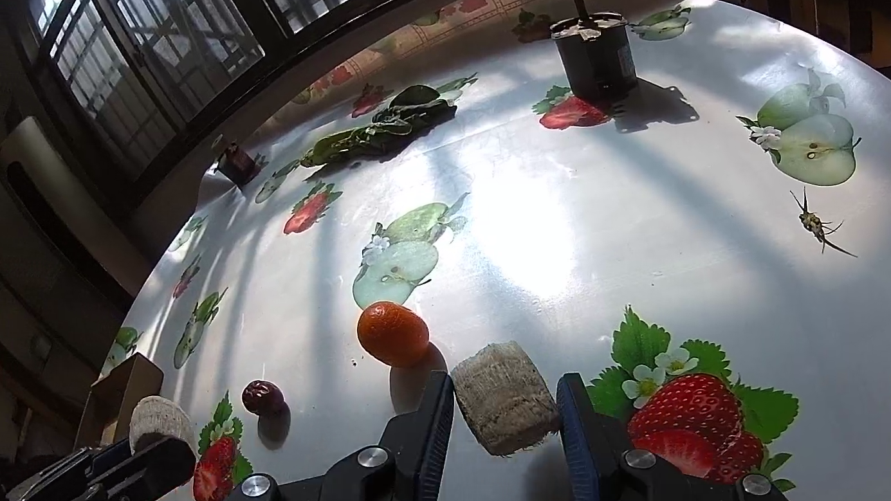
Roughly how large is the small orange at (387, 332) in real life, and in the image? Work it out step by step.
Real size ≈ 3.4 cm
Opposite edges: (359, 318), (426, 351)
Size in the image = √((426 - 359)² + (351 - 318)²) = 75 px
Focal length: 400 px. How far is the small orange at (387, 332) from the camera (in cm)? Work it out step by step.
Distance = focal length · real size / size in the image = 400 · 3.4 / 75 = 18.1 cm
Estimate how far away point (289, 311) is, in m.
0.256
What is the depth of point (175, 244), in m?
0.526
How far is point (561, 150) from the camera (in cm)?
25.5
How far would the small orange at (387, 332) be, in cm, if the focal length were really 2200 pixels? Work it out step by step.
Distance = focal length · real size / size in the image = 2200 · 3.4 / 75 = 99.7 cm
